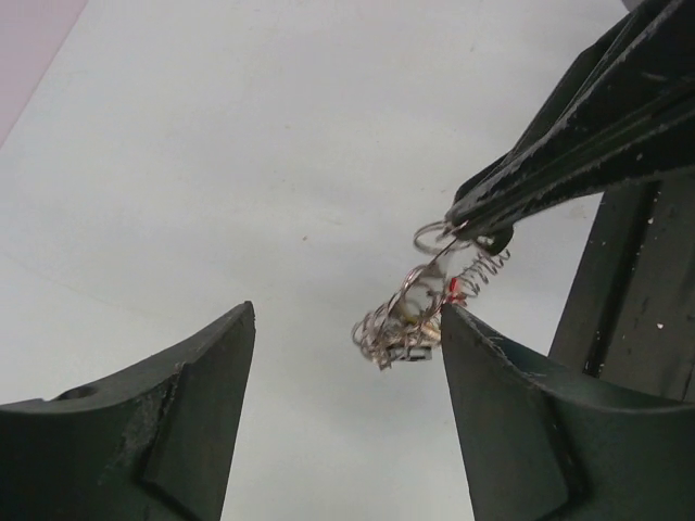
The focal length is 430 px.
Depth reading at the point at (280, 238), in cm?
43.6 cm.
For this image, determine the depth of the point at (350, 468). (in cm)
36.4 cm.
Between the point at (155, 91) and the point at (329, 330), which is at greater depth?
The point at (155, 91).
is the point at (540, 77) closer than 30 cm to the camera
No.
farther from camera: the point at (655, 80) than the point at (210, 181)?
No.
